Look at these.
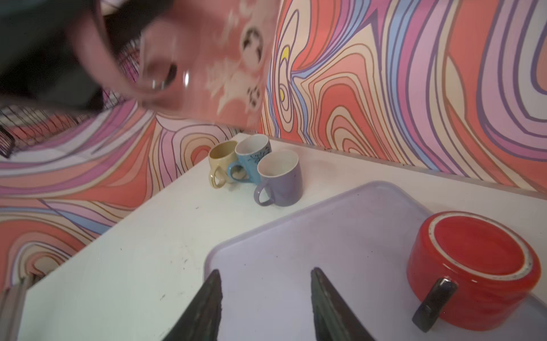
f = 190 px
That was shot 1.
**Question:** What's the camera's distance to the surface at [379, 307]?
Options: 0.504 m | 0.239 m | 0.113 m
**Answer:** 0.239 m

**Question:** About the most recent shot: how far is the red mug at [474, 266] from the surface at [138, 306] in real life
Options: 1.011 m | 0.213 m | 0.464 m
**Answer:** 0.464 m

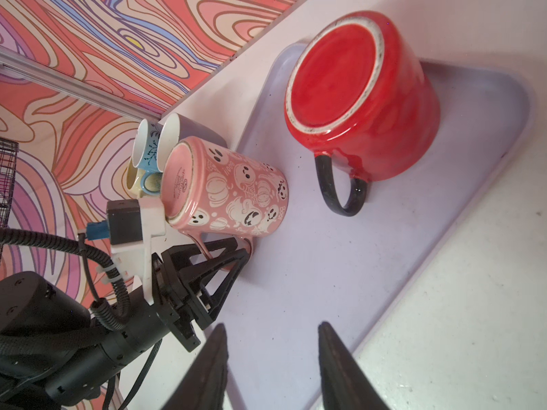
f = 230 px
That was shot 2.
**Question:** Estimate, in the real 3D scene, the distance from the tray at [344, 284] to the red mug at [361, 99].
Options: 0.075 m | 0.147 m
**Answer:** 0.147 m

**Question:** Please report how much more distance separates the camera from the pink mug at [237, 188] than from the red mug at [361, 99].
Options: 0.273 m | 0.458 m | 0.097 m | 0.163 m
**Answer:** 0.097 m

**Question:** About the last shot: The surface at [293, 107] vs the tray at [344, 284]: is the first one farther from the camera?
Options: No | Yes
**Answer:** No

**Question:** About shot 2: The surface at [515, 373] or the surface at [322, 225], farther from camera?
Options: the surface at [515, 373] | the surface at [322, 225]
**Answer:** the surface at [322, 225]

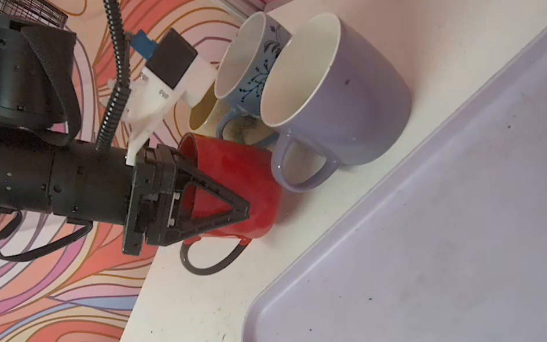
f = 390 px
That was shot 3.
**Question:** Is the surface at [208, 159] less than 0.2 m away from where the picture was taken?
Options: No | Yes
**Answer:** No

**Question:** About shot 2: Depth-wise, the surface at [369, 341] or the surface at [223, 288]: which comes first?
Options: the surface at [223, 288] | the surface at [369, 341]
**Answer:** the surface at [369, 341]

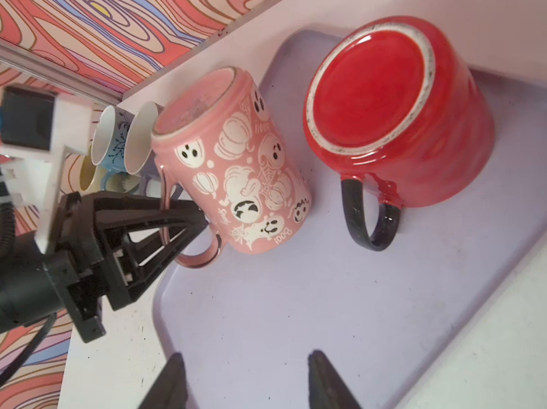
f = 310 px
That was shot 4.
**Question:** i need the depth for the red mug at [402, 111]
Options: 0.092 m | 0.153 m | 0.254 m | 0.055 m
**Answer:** 0.153 m

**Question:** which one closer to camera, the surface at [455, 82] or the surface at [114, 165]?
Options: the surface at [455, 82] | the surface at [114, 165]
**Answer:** the surface at [455, 82]

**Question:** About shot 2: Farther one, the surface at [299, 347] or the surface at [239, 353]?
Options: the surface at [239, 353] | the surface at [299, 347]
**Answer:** the surface at [239, 353]

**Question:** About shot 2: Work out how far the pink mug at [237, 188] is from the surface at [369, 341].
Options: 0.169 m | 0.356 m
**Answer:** 0.169 m

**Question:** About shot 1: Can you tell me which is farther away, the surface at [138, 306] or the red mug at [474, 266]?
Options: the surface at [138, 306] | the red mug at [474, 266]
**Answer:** the surface at [138, 306]

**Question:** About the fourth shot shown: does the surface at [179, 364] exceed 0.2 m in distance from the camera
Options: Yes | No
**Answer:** No

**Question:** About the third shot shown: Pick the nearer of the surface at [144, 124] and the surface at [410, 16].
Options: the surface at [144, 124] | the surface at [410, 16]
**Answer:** the surface at [144, 124]

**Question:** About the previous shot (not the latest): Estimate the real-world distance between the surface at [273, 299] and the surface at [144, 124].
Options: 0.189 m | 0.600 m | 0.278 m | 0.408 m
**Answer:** 0.189 m

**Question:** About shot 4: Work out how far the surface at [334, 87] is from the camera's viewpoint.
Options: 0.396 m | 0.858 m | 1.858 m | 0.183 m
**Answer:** 0.183 m

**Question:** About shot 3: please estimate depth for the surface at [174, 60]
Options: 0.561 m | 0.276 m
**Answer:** 0.276 m

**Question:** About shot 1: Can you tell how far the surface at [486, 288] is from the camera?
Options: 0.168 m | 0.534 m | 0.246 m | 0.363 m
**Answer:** 0.168 m

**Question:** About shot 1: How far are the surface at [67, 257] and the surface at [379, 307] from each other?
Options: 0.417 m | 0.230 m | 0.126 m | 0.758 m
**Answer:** 0.758 m

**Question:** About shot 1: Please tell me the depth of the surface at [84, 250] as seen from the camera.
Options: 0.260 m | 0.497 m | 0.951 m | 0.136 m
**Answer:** 0.497 m

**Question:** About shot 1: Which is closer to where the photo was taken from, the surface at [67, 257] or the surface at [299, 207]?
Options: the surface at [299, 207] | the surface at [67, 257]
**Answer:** the surface at [299, 207]

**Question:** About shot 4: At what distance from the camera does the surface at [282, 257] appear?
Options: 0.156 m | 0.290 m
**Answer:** 0.290 m

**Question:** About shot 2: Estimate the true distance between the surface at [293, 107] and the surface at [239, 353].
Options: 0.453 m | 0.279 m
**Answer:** 0.279 m

